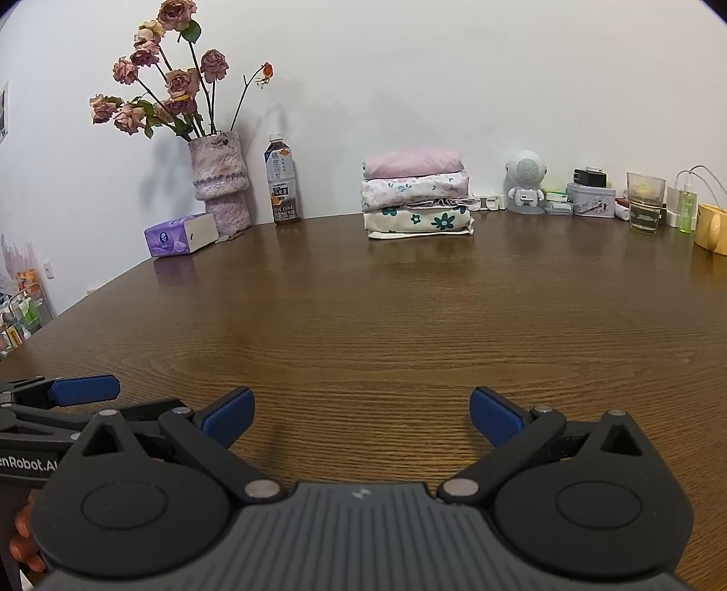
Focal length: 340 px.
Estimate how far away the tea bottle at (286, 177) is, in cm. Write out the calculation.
Physical size ≈ 6.7 cm
Edge pixels: (267, 180), (297, 176)
Apparent size = √((297 − 267)² + (180 − 176)²) = 30 px
Depth = focal length × physical size ÷ apparent size = 340 × 6.7 ÷ 30 = 75.9 cm
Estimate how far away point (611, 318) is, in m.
0.24
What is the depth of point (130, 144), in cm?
79.1
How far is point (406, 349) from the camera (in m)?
0.25
